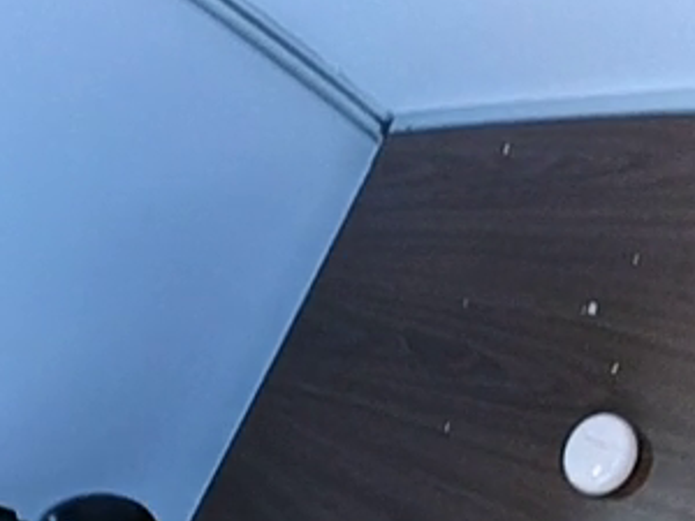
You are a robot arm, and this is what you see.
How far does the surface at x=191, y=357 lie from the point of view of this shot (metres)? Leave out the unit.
0.812

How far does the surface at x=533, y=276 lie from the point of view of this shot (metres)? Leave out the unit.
0.605

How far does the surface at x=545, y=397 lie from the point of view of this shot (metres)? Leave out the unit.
0.537

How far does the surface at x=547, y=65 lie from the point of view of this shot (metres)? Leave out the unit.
0.672

